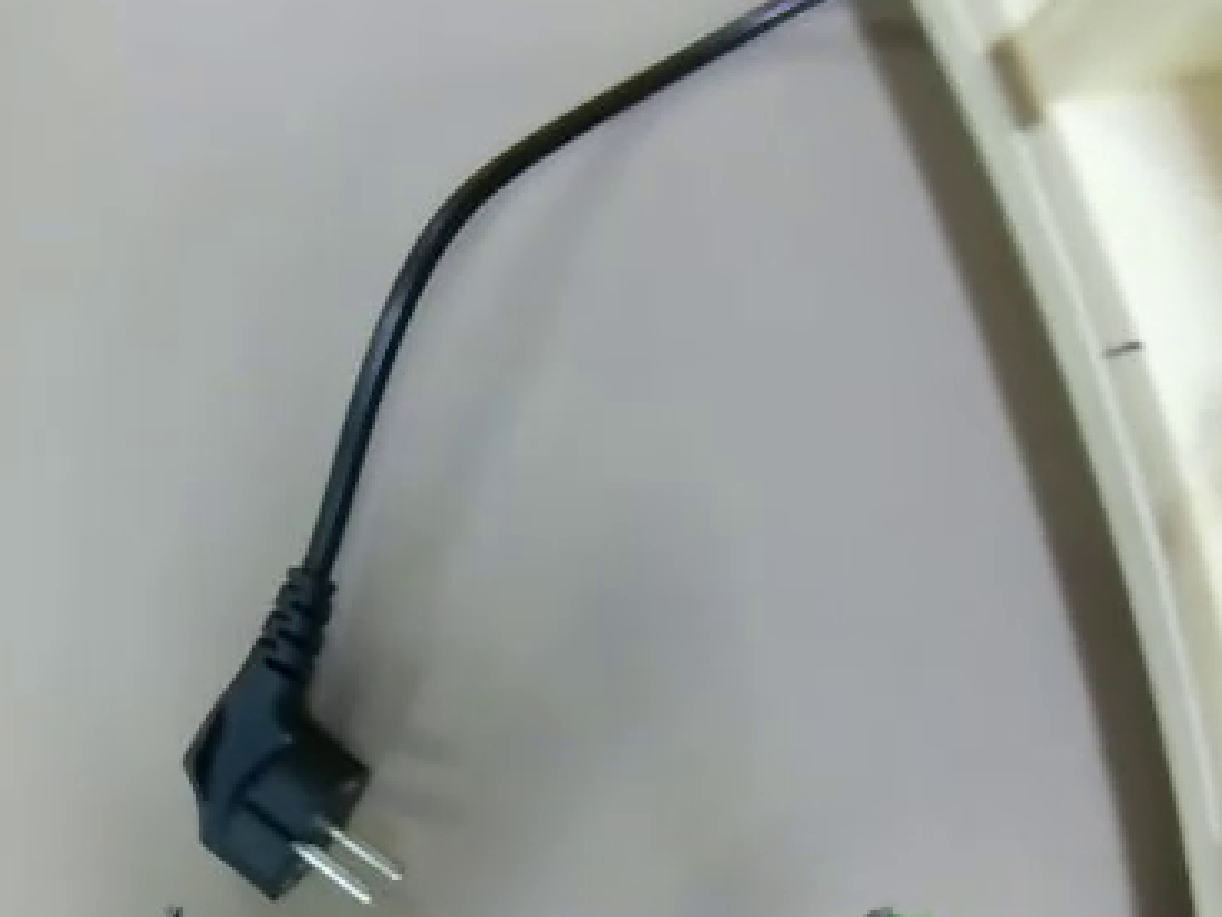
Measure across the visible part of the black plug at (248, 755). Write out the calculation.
Actual size ≈ 3.2 cm
Endpoints: (188, 771), (330, 735)
Apparent size = sqrt((330 - 188)^2 + (771 - 735)^2) = 146 px
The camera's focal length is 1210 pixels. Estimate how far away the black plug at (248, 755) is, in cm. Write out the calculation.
Depth = focal length * actual size / apparent size = 1210 * 3.2 / 146 = 26.5 cm
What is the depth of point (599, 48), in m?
0.279
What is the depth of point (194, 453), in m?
0.274
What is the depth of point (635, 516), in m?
0.280
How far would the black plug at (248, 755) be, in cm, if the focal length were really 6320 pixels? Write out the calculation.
Depth = focal length * actual size / apparent size = 6320 * 3.2 / 146 = 138.5 cm
